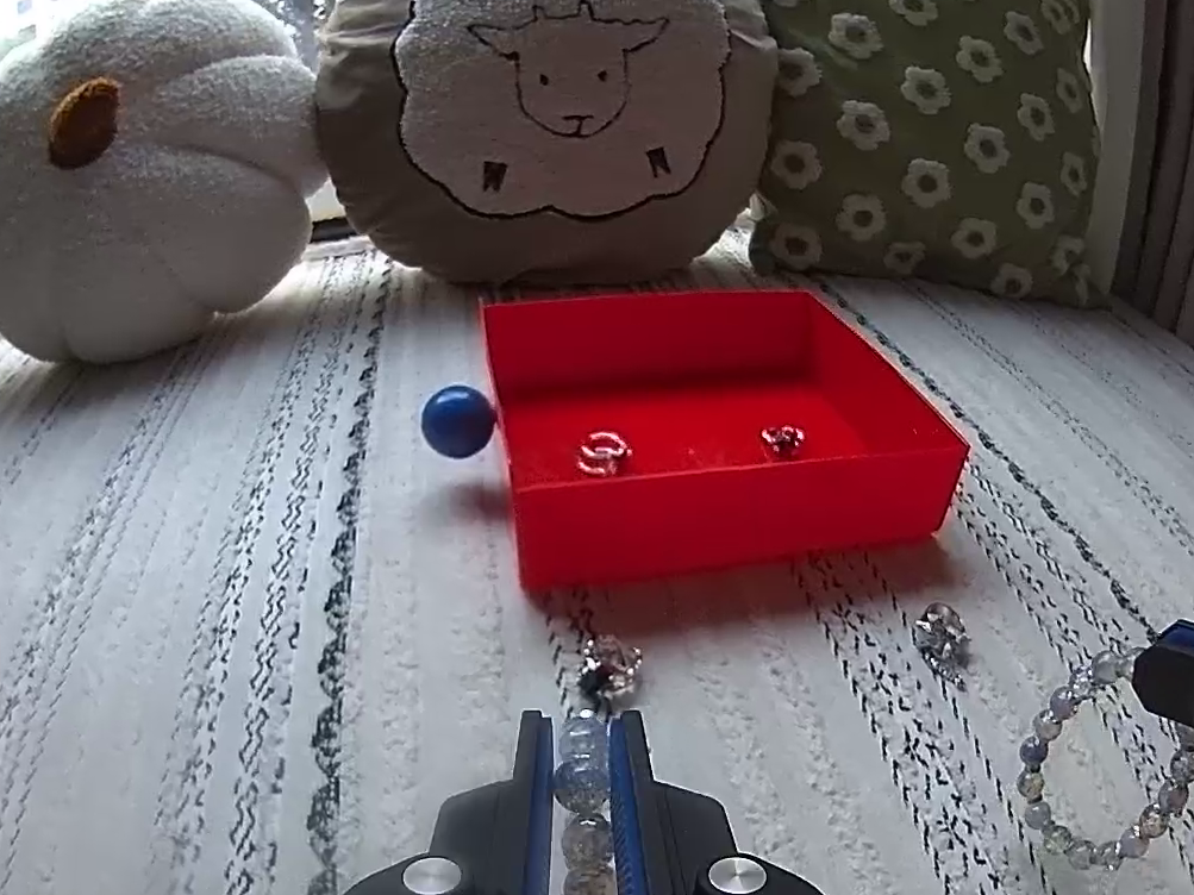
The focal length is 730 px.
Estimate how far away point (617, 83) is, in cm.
44.4
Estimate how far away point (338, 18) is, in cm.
44.9
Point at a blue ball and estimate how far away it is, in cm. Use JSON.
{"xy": [458, 418], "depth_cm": 32.7}
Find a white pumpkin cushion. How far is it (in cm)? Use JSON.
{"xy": [141, 166], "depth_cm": 40.4}
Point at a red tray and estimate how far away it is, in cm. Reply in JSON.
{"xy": [683, 375], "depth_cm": 42.9}
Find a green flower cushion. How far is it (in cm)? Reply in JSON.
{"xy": [935, 129], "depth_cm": 49.1}
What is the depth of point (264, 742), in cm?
24.6
